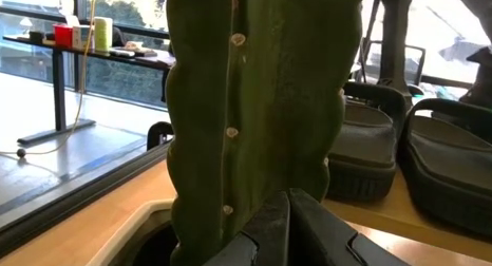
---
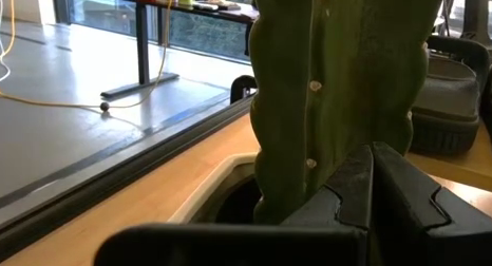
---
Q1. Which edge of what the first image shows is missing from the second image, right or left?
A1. right

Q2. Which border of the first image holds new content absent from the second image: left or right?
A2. right

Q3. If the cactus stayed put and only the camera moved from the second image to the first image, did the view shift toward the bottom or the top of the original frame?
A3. the top

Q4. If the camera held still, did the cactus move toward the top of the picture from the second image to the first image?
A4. no

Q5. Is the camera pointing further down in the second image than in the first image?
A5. yes

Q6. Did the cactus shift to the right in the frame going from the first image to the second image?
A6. yes

